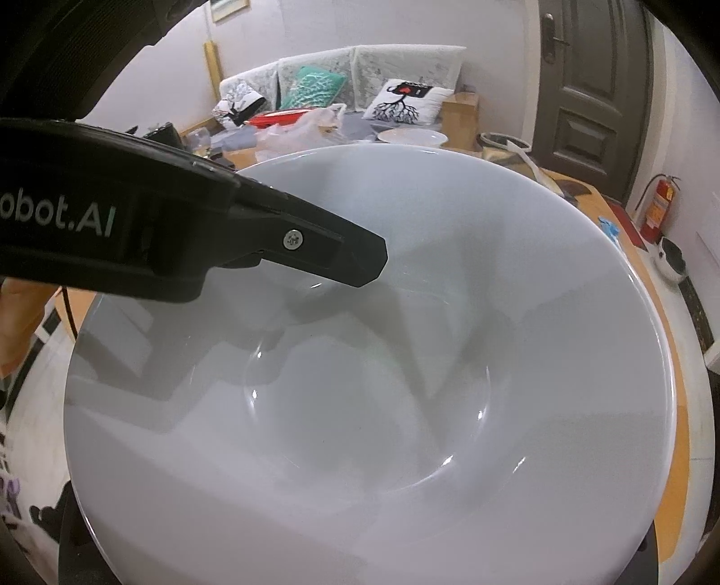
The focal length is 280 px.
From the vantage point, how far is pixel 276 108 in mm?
1484

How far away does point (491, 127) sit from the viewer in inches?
49.10

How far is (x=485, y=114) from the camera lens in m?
1.202

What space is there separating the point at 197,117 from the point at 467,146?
208.9 cm

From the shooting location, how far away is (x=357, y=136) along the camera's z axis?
0.980m

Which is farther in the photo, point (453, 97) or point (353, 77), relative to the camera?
point (353, 77)

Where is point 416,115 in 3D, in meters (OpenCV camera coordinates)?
(0.272, -0.897, 1.059)

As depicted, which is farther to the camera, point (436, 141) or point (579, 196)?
point (436, 141)

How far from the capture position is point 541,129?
48.40 inches

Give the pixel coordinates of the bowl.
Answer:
(383, 383)

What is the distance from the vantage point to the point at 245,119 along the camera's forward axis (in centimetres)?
150.5

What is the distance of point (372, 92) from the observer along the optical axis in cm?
124.8

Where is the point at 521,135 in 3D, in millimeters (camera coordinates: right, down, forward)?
(963, -1014, 1196)

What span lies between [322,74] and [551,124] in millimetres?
1471

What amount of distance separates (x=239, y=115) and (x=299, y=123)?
1.693 metres

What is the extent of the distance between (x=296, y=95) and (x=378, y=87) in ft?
1.666

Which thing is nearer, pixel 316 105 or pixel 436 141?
pixel 436 141

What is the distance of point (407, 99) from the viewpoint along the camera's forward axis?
1070 millimetres
